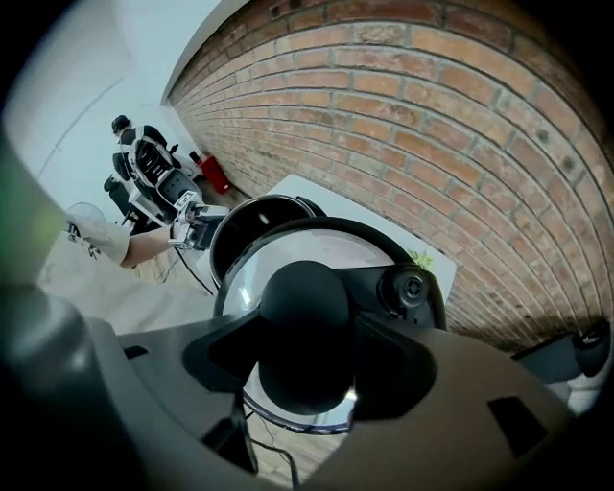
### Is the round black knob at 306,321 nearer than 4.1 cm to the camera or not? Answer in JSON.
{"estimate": false}

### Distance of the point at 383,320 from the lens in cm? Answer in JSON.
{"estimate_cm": 6.4}

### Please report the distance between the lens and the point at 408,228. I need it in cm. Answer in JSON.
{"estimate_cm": 45.4}

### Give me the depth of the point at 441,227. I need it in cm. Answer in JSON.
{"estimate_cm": 35.0}

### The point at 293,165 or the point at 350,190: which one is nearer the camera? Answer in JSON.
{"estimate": "point at 350,190"}

